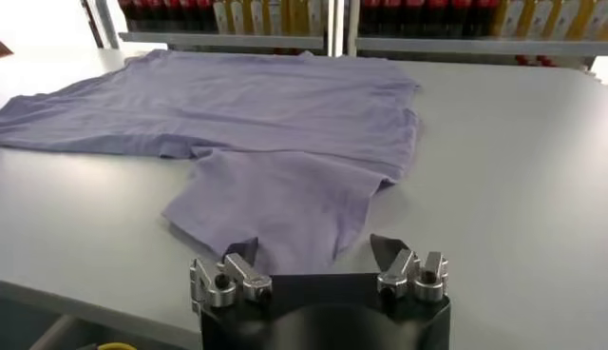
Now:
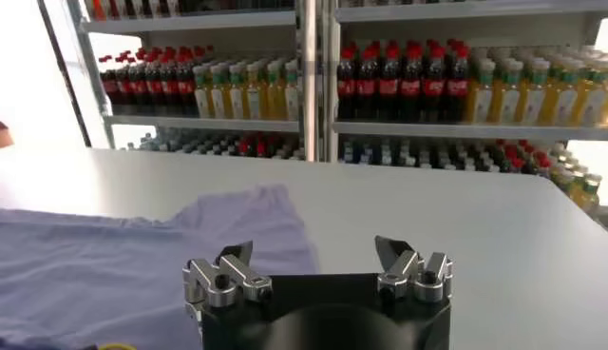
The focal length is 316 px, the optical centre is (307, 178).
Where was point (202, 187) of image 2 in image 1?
[247, 78]
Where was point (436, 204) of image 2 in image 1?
[470, 90]
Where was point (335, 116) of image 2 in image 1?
[358, 31]
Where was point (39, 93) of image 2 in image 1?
[41, 13]
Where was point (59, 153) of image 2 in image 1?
[96, 55]
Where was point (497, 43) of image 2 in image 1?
out of view
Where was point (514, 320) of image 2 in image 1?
[542, 160]
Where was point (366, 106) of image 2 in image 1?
[390, 19]
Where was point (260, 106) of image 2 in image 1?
[282, 21]
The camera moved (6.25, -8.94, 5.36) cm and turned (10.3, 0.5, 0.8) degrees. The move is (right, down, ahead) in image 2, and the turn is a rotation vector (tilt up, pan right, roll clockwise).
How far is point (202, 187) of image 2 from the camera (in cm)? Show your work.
Same point in image 1: (247, 78)
Lens distortion: small
Without the rotation = (247, 78) rotated by (-10.3, -0.5, -0.8) degrees = (246, 138)
Parallax in y = 138 - 187 = -49 px
Pixels from centre = 138 - 178 = -40 px
Depth = (focal length × move down - pixels from centre × move ahead) / parallax = (316 × (-8.94) - (-40) × 5.36) / (-49) = (-2825.04 - (-214.4)) / (-49) = -2610.64 / (-49) = 53.3 cm
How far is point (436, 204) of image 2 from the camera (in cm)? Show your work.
Same point in image 1: (470, 90)
Lens distortion: small
Without the rotation = (470, 90) rotated by (-10.3, -0.5, -0.8) degrees = (460, 147)
Parallax in y = 147 - 204 = -57 px
Pixels from centre = 147 - 178 = -31 px
Depth = (focal length × move down - pixels from centre × move ahead) / parallax = (316 × (-8.94) - (-31) × 5.36) / (-57) = (-2825.04 - (-166.16)) / (-57) = -2658.88 / (-57) = 46.6 cm
